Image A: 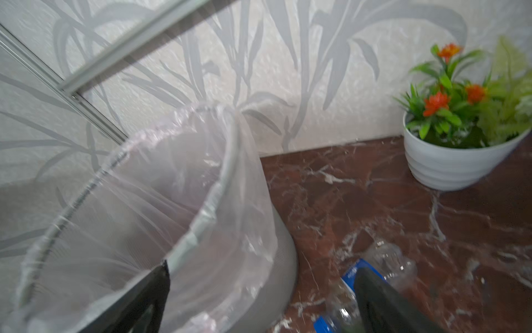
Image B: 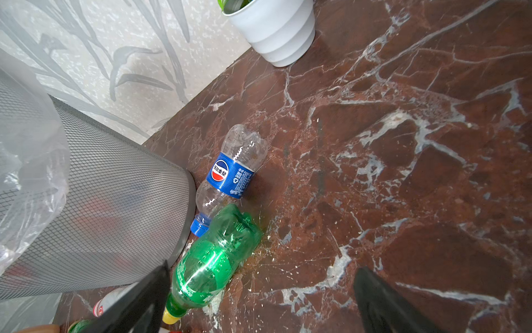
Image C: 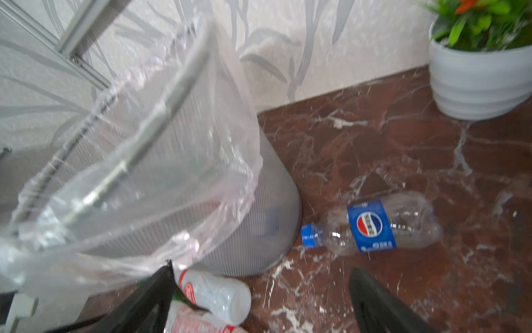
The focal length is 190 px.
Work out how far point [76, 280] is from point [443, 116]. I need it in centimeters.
48.7
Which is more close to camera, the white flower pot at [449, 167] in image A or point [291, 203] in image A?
white flower pot at [449, 167] in image A
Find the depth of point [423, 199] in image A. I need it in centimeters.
32.9
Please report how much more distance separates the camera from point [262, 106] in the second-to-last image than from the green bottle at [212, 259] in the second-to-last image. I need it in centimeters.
12.6
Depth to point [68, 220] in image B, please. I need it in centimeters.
20.6
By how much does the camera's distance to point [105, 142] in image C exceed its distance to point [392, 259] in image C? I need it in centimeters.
3.9
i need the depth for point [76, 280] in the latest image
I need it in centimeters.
14.5
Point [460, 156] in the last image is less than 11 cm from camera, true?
no
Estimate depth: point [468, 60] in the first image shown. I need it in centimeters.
23.8
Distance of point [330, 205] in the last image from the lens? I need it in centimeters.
31.7
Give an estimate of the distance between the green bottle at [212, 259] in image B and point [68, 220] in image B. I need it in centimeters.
16.4
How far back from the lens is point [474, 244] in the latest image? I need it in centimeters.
21.3
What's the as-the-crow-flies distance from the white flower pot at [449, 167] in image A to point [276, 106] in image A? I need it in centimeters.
34.8
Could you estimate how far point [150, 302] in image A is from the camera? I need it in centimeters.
7.9
